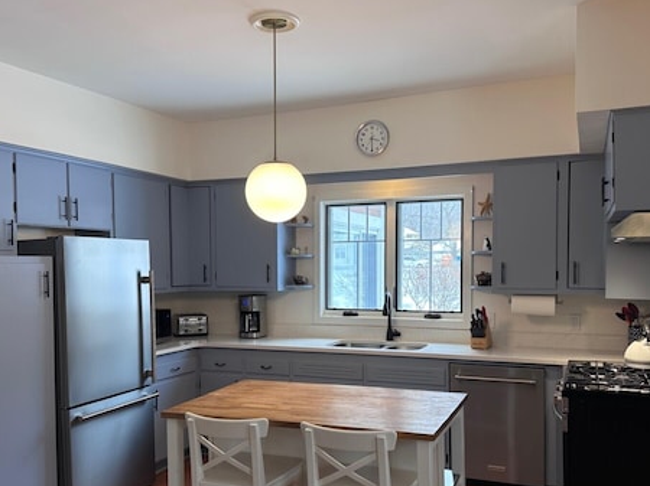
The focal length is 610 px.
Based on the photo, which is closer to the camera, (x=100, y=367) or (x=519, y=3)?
(x=519, y=3)

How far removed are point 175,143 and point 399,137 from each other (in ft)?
6.05

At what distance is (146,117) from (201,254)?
115cm

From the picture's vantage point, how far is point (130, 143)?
4.55 m

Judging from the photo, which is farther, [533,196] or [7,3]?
[533,196]

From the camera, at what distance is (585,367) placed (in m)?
3.34

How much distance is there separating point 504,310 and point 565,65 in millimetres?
1679

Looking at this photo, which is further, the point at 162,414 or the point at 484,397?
the point at 484,397

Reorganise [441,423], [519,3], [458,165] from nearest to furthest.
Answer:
1. [441,423]
2. [519,3]
3. [458,165]

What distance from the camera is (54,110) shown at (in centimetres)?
389

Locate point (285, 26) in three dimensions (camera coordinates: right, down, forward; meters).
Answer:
(-0.20, -1.07, 3.12)

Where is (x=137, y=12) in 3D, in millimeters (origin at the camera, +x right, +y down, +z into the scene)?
(-870, -1070, 2924)

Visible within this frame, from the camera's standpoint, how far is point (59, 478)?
11.2 feet

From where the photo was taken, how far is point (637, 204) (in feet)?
9.23

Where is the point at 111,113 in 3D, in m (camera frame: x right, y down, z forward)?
(-1.50, -0.91, 4.39)

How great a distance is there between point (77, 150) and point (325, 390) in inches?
91.3

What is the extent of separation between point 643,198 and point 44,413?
129 inches

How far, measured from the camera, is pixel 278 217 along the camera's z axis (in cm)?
292

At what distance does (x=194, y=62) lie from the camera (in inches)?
145

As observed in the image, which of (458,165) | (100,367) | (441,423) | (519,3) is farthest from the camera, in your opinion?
(458,165)

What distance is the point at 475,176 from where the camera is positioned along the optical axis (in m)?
4.52

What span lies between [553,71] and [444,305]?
1804 millimetres

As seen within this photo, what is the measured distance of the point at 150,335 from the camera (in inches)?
160
